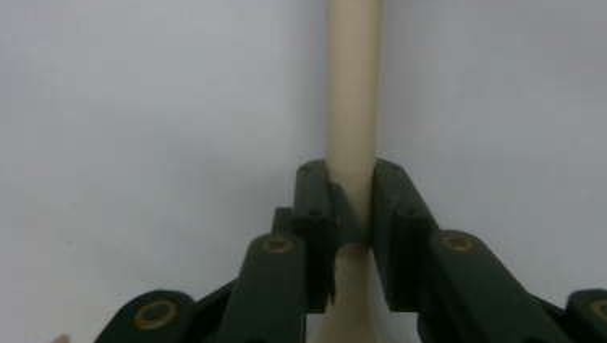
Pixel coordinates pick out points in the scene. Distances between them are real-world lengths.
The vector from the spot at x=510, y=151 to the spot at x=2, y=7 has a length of 19.5 centimeters.
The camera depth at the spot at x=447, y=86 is 11.9 centimeters.
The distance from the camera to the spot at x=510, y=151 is 11.7 centimeters.
